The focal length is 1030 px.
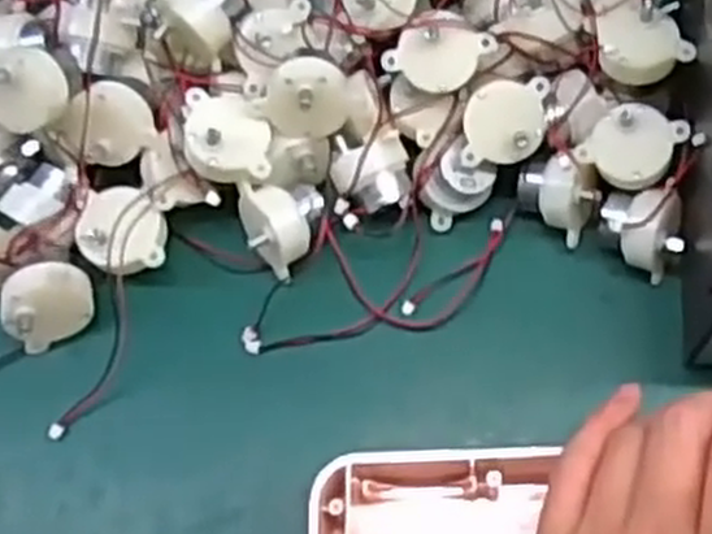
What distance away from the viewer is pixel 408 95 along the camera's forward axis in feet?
1.382

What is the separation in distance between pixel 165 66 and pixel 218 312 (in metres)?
0.104

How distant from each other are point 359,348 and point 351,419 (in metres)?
0.027

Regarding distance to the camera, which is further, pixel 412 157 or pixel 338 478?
pixel 412 157

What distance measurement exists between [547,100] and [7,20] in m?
0.224

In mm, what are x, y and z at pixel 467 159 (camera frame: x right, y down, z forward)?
(44, -42, 401)

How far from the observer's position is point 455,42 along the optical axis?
15.66 inches

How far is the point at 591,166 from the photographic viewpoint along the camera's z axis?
398 mm

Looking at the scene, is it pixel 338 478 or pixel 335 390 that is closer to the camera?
pixel 338 478

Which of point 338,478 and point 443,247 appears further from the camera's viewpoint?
point 443,247

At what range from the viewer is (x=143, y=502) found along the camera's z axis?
407 mm

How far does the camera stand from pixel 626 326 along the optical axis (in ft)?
1.338

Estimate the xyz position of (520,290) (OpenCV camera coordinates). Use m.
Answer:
(0.067, 0.009, 0.417)

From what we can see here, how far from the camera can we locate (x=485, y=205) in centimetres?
42.7

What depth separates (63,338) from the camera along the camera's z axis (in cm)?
43.3

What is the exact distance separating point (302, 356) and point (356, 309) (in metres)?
0.027

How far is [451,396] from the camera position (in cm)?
40.9

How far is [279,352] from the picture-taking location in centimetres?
42.1

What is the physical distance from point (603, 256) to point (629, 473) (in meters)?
0.120

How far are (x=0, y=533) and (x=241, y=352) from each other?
10.2cm

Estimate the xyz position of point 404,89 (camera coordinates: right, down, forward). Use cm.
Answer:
(2.0, -7.3, 42.1)
